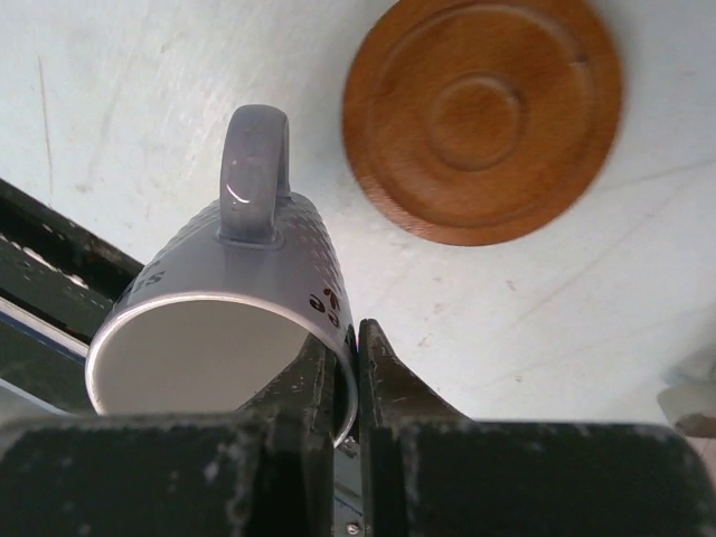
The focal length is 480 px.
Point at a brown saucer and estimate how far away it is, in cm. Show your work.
Pixel: (481, 118)
Edge pixels: (342, 123), (619, 123)
Size in the image = 619 - 342 = 277 px
True size ~ 10.8 cm
Depth = focal length * true size / size in the image = 480 * 10.8 / 277 = 18.7 cm
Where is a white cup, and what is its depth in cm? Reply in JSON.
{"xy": [229, 319], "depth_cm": 15.6}
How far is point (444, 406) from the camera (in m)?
0.083
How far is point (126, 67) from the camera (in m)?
0.210
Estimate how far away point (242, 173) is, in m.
0.111
